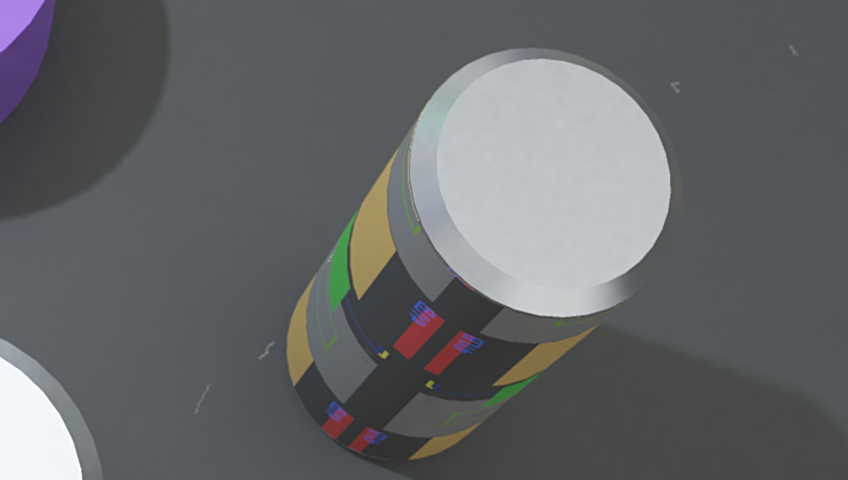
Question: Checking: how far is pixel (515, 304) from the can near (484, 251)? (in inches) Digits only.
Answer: 0.4

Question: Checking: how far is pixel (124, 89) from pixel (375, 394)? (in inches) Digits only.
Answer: 4.5

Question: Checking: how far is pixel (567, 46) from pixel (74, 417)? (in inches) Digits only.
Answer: 8.8

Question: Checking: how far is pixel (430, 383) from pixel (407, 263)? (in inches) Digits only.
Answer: 1.8

